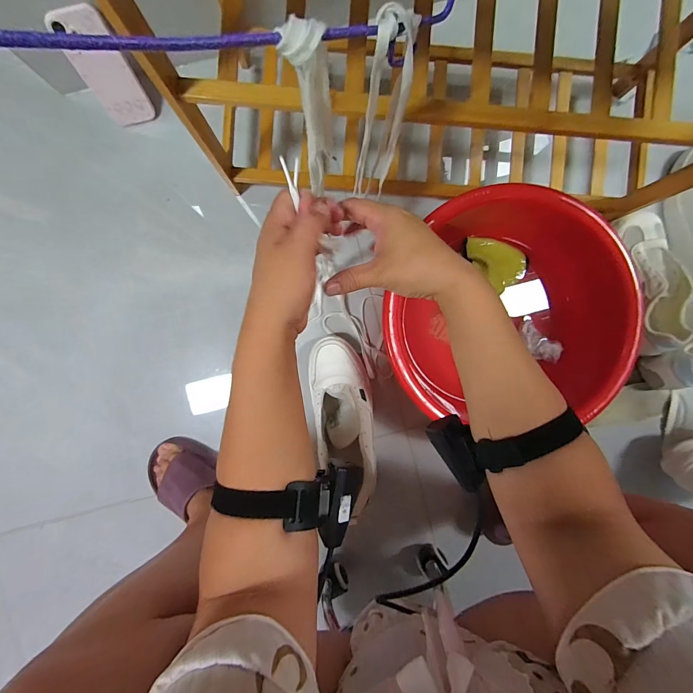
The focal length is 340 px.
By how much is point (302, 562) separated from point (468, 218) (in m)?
0.607

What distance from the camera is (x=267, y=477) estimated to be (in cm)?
25.9

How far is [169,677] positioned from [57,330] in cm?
64.6

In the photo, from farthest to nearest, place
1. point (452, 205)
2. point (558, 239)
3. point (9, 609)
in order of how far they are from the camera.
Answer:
point (9, 609) → point (558, 239) → point (452, 205)

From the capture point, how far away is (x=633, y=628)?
0.605 feet

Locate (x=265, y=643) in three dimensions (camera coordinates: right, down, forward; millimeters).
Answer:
(-49, 179, 207)

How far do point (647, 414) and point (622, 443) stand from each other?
0.077 metres

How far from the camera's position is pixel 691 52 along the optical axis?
60.9cm

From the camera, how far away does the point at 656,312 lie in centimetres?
60.6

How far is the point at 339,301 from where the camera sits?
24.11 inches

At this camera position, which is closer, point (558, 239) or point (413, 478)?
point (558, 239)

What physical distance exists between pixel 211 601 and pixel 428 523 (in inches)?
20.35

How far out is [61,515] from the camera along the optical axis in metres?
0.669

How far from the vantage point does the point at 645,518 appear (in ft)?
0.927

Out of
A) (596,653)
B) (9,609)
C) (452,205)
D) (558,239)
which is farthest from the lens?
(9,609)

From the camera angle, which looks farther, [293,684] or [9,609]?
[9,609]

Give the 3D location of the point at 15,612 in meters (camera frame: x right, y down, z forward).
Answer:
(-0.617, 0.497, 0.640)

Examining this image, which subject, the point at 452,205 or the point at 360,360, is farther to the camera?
the point at 360,360

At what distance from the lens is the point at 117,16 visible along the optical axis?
26.9 centimetres

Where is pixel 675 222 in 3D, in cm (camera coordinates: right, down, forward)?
(60.4, -22.8, 62.9)

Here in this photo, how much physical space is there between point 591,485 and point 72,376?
0.799 m

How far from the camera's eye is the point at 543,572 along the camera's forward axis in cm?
25.2

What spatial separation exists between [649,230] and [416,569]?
2.386 feet
